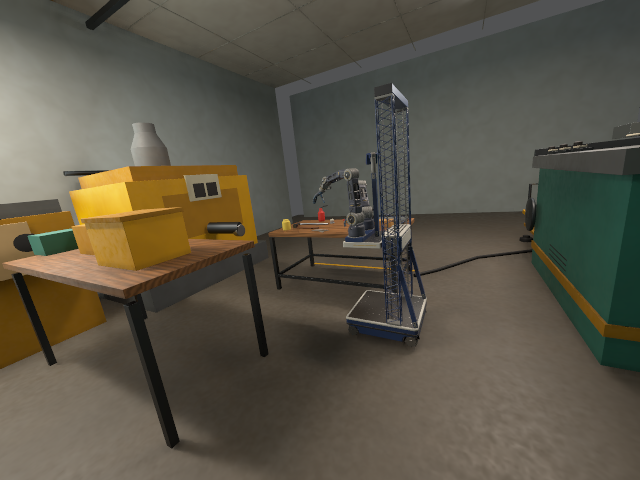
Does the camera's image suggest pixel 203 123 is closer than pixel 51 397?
No

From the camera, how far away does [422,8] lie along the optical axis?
4.719m

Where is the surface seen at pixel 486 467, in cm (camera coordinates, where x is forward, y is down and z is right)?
(122.7, 107.9, 79.0)

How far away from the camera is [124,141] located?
14.528 ft

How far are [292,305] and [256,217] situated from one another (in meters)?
4.730

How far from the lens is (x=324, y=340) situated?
231.6 centimetres

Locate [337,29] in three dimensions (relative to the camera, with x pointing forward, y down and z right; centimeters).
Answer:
(509.7, -414.6, 34.5)

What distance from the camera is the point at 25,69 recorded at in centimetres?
341.6

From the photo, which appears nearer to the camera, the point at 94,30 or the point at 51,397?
the point at 51,397

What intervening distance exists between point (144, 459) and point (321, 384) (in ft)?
3.540

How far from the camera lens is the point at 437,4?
15.254 feet

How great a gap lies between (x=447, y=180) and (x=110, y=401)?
8.121 metres

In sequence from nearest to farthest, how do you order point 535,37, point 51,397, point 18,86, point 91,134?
point 51,397 < point 18,86 < point 91,134 < point 535,37

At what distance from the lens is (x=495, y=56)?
20.583ft

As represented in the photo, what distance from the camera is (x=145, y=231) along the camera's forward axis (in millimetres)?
1544

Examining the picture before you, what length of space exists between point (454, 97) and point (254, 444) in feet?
27.243

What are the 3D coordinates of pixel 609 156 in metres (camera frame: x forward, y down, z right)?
(1.549, -0.500, 1.733)

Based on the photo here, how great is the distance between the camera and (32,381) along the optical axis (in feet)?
7.195

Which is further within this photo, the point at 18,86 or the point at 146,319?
the point at 18,86

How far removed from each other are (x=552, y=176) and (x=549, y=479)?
109.03 inches

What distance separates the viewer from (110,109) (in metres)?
4.244

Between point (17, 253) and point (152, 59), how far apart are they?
13.740 feet

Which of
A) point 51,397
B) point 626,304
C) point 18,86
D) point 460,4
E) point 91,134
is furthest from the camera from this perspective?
point 460,4
